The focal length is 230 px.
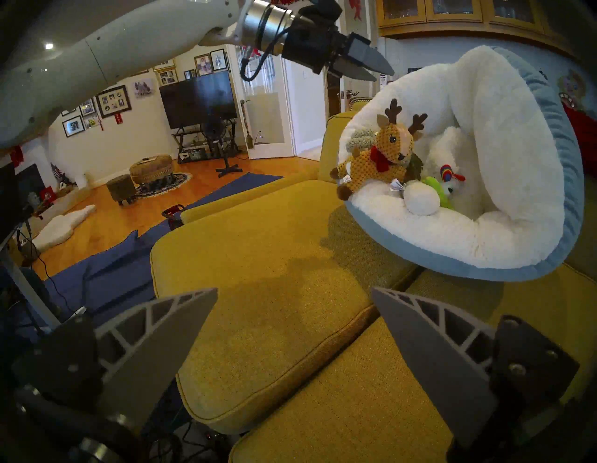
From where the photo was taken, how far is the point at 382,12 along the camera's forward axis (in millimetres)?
1432

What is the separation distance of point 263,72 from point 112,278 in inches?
129.09

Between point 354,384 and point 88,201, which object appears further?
point 88,201

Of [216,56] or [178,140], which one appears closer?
[216,56]

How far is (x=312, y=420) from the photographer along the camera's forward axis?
0.250 m

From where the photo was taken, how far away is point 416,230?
0.340 meters

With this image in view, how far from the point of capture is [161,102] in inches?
161.30

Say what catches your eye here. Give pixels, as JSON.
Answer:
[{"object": "lime-green cactus", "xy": [435, 186]}]

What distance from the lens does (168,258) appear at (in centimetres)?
55.9

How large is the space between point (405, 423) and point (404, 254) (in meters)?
0.245

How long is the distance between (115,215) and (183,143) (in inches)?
91.62

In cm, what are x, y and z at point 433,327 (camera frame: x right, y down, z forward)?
(4.5, 3.2, 6.8)

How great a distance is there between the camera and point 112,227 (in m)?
2.362

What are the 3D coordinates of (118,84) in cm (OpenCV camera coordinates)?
(-326.9, -270.8, 349.1)

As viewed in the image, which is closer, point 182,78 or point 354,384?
point 354,384

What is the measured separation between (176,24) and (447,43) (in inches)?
84.15

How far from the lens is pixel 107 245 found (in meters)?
2.031

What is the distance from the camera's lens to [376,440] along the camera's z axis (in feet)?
0.690
